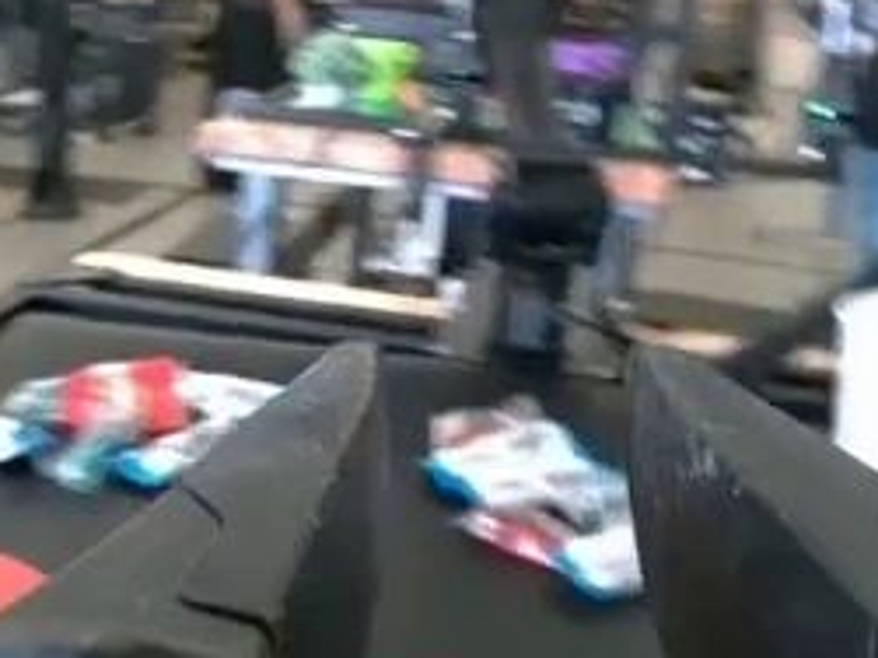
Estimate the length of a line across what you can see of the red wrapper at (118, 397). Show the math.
True span: about 6.9 cm
Endpoints: (64, 397), (183, 397)
Span in the image = 183 - 64 = 119 px
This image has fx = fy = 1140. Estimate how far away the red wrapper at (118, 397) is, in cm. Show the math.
Distance from the camera = focal length * true span / span in the image = 1140 * 6.9 / 119 = 66.1 cm
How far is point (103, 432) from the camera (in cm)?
62.8
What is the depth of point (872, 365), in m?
0.58
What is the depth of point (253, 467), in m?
0.08
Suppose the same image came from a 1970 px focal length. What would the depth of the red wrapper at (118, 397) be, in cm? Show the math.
Distance from the camera = focal length * true span / span in the image = 1970 * 6.9 / 119 = 114.2 cm
